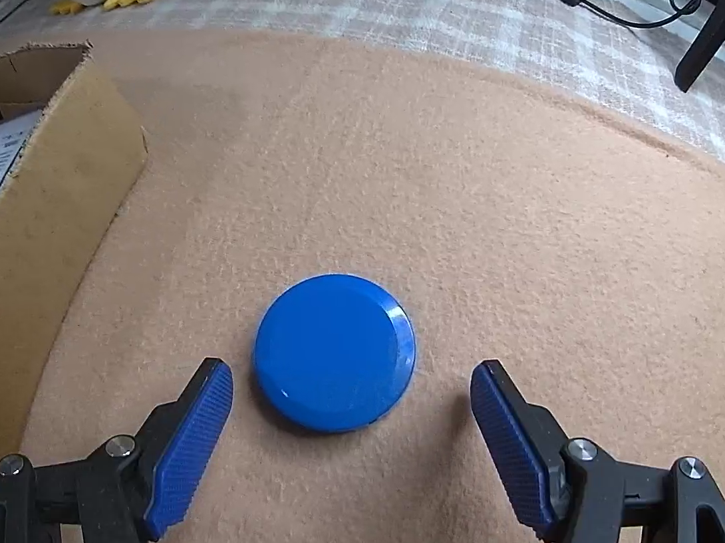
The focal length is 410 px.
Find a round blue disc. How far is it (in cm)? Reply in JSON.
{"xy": [334, 343], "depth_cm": 11.9}
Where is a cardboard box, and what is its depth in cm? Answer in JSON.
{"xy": [39, 232], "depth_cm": 11.4}
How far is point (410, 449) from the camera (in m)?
0.12
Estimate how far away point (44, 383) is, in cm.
13.1
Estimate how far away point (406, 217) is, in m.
0.15
